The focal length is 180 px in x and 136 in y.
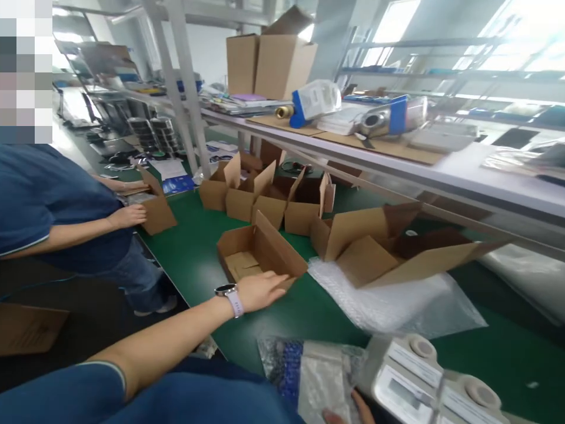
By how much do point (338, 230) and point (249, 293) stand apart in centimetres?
32.9

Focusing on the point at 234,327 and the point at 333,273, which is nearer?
the point at 234,327

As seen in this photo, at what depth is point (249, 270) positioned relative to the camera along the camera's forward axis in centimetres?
57.6

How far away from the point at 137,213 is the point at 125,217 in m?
0.04

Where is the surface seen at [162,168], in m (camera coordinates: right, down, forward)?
(-0.750, -0.365, 1.037)

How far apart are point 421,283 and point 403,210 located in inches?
12.84

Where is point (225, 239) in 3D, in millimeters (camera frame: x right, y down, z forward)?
(-168, 108, 516)

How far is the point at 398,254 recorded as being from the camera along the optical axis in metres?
0.91

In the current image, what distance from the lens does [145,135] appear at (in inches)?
41.33

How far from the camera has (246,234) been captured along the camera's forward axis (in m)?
0.56

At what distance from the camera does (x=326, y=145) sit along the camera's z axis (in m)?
0.42

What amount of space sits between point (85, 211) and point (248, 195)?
509mm

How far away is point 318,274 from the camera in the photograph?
61.5cm

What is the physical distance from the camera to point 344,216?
50.5cm

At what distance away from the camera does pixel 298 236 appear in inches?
30.61

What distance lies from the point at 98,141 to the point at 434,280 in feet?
7.31

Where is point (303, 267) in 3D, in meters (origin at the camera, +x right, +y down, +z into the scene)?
(0.040, 0.151, 0.388)

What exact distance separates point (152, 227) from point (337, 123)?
28.12 inches

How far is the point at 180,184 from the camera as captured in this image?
0.95 m
